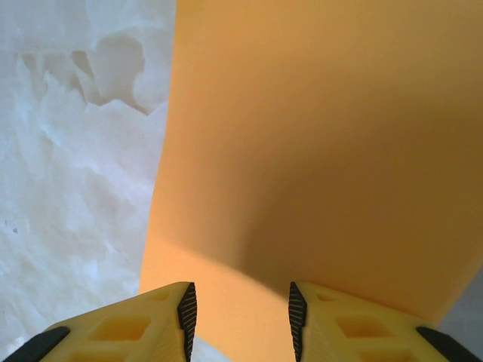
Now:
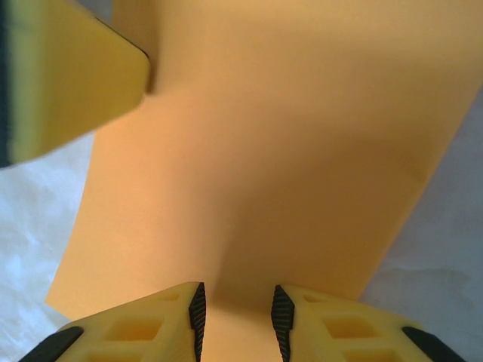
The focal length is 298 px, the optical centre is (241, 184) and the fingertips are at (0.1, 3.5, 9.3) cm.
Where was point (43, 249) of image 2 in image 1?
[120, 257]
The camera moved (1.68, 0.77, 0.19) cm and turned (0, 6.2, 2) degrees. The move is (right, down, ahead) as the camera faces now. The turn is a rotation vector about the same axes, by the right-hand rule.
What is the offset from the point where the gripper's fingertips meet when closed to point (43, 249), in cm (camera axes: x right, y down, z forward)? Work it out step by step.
Match in image 1: (120, 257)
Lens distortion: small
Without the rotation = (120, 257) rotated by (0, -6.2, -2) degrees = (83, 266)
Disparity in x = 83 - 43 = 40 px
Pixels from centre = 83 - 241 = -158 px
Depth = (focal length · move right - pixels from centre · move ahead) / disparity = (298 · 1.68 - (-158) · 0.19) / 40 = (500.64 - (-30.02)) / 40 = 530.66 / 40 = 13.3 cm
Right of the camera ≈ -9.0 cm
Down from the camera ≈ 2.9 cm
Offset = (right, down, depth) - fingertips = (-9.0, 2.9, 13.3) - (0.1, 3.5, 9.3) = (-9.1, -0.6, 4.0) cm
If I closed now, would that point be between the fingertips? no
